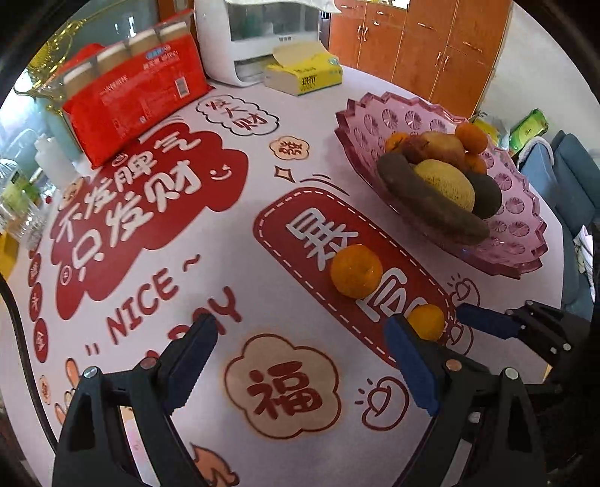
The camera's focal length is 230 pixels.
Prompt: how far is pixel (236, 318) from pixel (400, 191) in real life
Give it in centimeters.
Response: 16.6 cm

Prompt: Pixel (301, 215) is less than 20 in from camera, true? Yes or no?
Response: yes

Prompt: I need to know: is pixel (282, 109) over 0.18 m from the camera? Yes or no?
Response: yes

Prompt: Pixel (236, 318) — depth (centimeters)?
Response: 17.4 cm

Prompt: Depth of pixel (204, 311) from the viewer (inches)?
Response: 6.9 in

